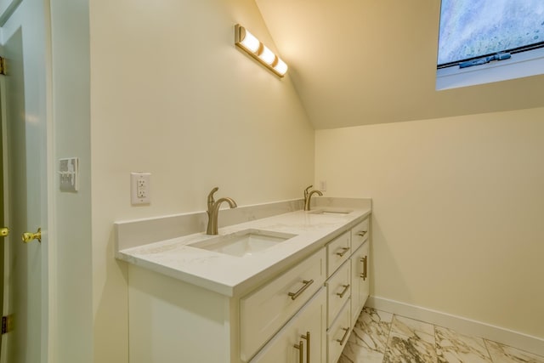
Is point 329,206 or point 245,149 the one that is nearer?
point 245,149

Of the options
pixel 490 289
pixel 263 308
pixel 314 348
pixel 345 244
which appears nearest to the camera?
pixel 263 308

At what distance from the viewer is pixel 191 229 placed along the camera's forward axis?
1110mm

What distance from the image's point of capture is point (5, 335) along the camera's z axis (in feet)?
4.02

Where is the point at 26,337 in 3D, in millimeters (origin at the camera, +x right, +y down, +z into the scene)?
(-1092, 697, 1106)

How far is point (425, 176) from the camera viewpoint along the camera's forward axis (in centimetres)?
192

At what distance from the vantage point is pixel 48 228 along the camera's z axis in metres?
0.97

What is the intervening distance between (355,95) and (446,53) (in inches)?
25.6

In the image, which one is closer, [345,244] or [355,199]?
[345,244]

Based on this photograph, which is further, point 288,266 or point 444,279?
point 444,279

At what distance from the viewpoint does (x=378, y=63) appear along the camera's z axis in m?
1.71

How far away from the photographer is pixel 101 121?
0.82 meters

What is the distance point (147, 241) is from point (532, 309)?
2349 millimetres

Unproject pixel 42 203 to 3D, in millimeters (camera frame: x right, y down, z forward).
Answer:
(-916, 88, 990)

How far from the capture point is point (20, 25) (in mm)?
1062

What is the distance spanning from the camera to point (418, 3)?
139 cm

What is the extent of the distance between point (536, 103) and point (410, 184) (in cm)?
87

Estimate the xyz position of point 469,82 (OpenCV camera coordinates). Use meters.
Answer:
(1.32, -0.66, 1.66)

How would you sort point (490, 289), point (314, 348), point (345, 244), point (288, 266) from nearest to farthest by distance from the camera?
point (288, 266) → point (314, 348) → point (345, 244) → point (490, 289)

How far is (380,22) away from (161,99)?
4.53 feet

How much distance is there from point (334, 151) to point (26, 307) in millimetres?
2200

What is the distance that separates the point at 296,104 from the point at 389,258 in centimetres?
149

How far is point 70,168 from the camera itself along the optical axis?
2.87 feet
